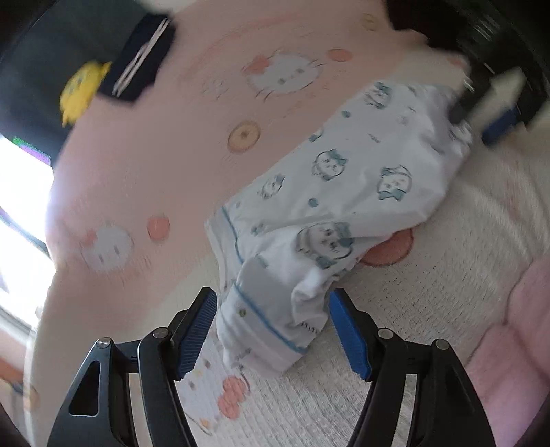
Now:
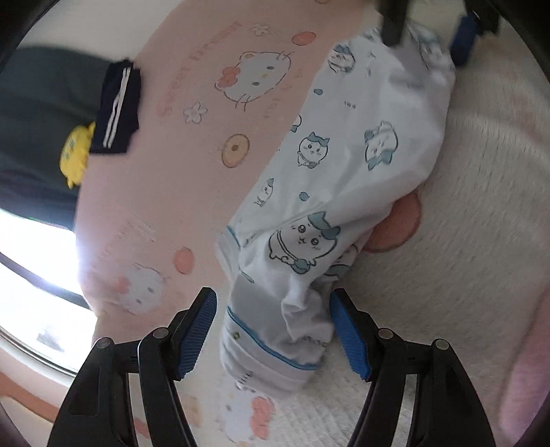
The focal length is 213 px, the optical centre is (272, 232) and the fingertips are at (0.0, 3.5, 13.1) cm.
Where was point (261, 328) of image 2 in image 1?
[268, 309]
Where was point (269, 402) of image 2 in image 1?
[243, 382]
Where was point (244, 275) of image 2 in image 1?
[259, 259]
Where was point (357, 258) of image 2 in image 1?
[355, 266]
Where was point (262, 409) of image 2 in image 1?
[233, 389]
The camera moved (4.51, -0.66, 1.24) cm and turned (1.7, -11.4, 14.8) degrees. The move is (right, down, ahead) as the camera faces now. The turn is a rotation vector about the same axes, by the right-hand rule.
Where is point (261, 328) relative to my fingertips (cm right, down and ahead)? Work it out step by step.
In image 1: (268, 309)
Lens distortion: small
Corrected for the turn = (268, 309) rotated by (-1.7, 11.4, -14.8) degrees = (332, 311)
Parallax in x = 332 − 261 = 71 px
Pixels from centre = 332 − 272 = 60 px
Depth = (focal length × move right − pixels from centre × move ahead) ÷ parallax = (213 × 4.51 − 60 × 1.24) ÷ 71 = (960.63 − 74.4) ÷ 71 = 886.23 ÷ 71 = 12.5 cm
Right of the camera ≈ -0.7 cm
Down from the camera ≈ 6.0 cm
Offset = (right, down, depth) − fingertips = (-0.7, 6.0, 12.5) − (0.0, 3.5, 13.1) = (-0.7, 2.5, -0.6) cm
Would closing now pinch that exact spot? no
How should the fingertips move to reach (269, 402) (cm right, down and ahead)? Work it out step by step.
In image 1: (243, 382)
Lens distortion: too large to triangulate
Depth by eye ≈ 13.9 cm
Right of the camera ≈ -0.3 cm
Down from the camera ≈ 14.5 cm
Offset = (right, down, depth) − fingertips = (-0.3, 14.5, 13.9) − (0.0, 3.5, 13.1) = (-0.3, 11.0, 0.8) cm
Would closing now pinch that exact spot? no
